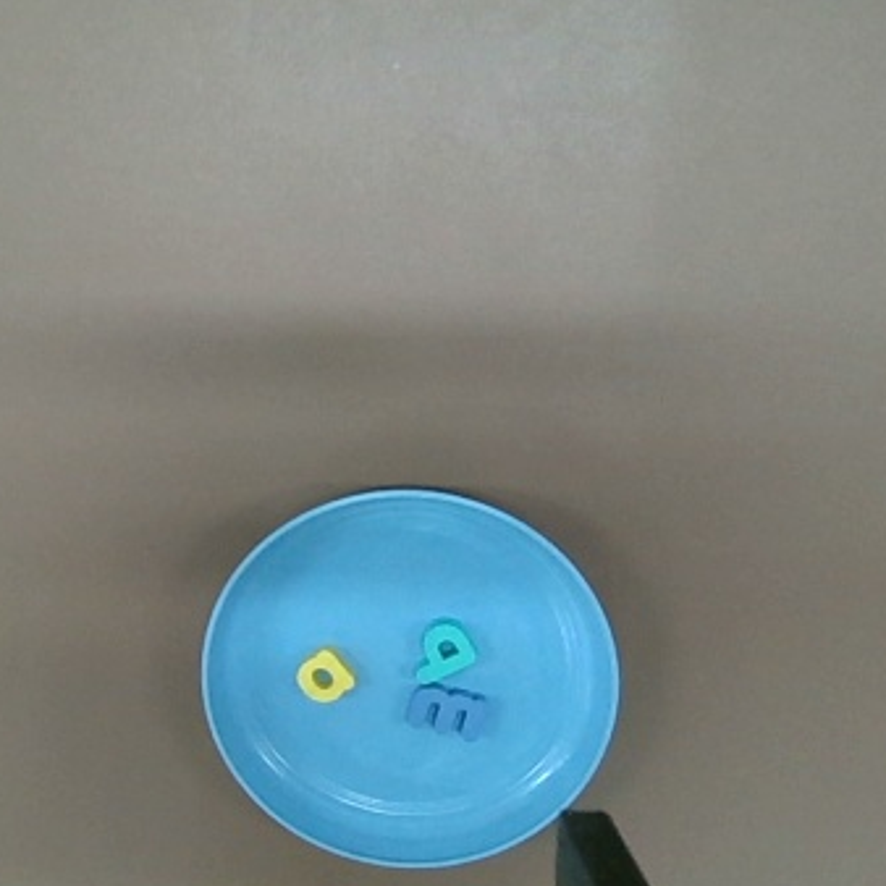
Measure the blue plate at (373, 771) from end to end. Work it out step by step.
Real size ≈ 19.6 cm
Endpoints: (203, 678), (617, 678)
Size in the image = 617 - 203 = 414 px
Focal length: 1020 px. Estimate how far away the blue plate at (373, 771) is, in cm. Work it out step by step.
Distance from the camera = focal length · real size / size in the image = 1020 · 19.6 / 414 = 48.3 cm
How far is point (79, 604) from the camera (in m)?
0.511
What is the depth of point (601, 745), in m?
0.478
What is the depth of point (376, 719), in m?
0.505
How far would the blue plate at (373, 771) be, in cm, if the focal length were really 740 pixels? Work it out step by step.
Distance from the camera = focal length · real size / size in the image = 740 · 19.6 / 414 = 35.0 cm
